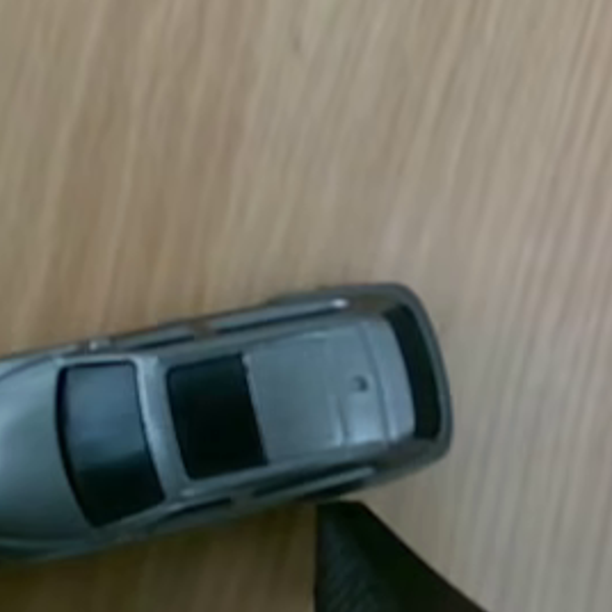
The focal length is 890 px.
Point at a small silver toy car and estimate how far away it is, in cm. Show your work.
Location: (197, 419)
Opposite edges: (169, 324), (211, 520)
Size in the image = sqrt((211 - 169)^2 + (520 - 324)^2) = 200 px
Physical size ≈ 2.5 cm
Distance from the camera = focal length * physical size / size in the image = 890 * 2.5 / 200 = 11.1 cm
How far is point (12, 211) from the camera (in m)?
0.12
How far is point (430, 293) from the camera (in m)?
0.12
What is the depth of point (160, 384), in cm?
10.7
